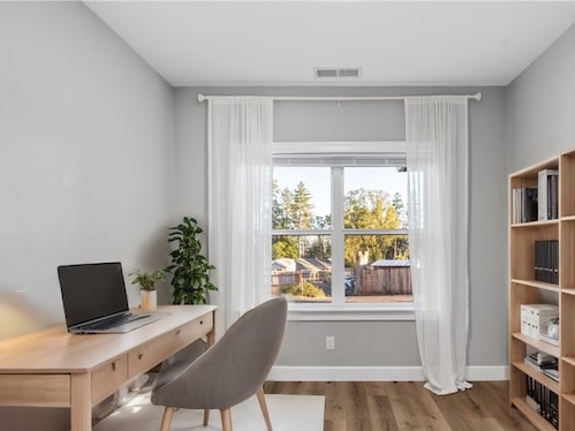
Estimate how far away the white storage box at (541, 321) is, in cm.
270.1
